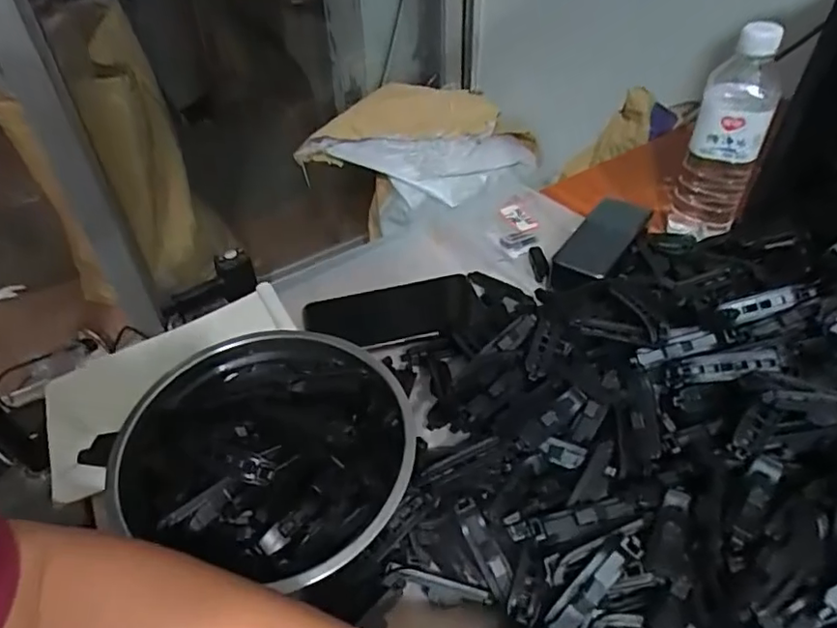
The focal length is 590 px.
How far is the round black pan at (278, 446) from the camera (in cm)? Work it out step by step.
Edge pixels: (108, 459), (416, 457)
Actual size across the view ≈ 22.6 cm
Size in the image = √((416 - 108)² + (459 - 457)²) = 308 px
Depth = focal length · actual size / size in the image = 590 · 22.6 / 308 = 43.3 cm
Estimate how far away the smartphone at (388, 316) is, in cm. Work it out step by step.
Edge pixels: (305, 329), (475, 296)
Actual size across the view ≈ 18.0 cm
Size in the image = √((475 - 305)² + (329 - 296)²) = 173 px
Depth = focal length · actual size / size in the image = 590 · 18.0 / 173 = 61.4 cm
